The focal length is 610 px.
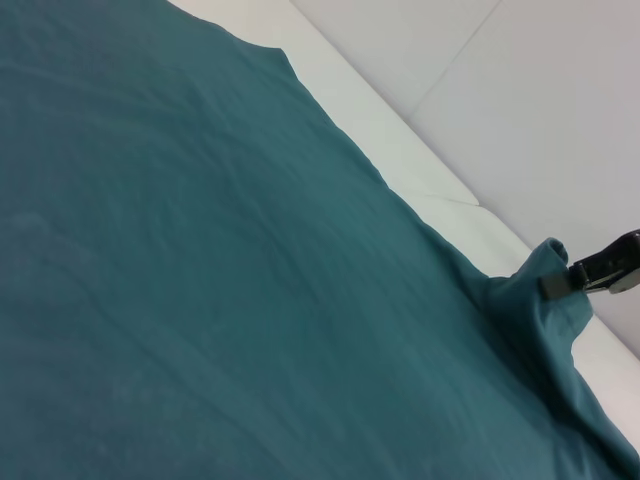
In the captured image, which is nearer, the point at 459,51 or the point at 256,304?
the point at 256,304

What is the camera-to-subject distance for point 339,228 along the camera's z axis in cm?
49.9

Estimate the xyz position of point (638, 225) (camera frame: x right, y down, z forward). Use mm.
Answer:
(409, -24, 775)

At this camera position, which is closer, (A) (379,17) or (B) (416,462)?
(B) (416,462)

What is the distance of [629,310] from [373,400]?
567mm

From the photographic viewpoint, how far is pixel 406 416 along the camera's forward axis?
360 mm

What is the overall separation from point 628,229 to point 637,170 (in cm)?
7.5

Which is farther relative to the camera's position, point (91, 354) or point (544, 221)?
point (544, 221)

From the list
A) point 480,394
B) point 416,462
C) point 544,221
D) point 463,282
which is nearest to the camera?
point 416,462

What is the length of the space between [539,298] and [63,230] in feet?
1.275

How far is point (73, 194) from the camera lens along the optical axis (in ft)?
1.061

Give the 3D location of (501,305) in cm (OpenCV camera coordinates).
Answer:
(16.7, 5.4, 54.2)

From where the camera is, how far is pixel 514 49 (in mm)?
870

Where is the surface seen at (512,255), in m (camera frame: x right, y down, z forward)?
(0.254, 0.014, 0.781)

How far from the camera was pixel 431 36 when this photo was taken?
0.950 meters

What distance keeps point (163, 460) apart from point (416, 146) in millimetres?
733

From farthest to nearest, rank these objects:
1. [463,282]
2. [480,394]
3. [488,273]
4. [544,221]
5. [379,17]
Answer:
[379,17]
[544,221]
[488,273]
[463,282]
[480,394]

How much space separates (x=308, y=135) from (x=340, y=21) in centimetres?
51.1

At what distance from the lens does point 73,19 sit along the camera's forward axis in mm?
485

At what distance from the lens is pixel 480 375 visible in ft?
1.498

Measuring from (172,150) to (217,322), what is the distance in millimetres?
161

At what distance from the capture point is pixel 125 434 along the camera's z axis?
232 millimetres

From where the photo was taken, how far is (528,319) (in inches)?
20.46
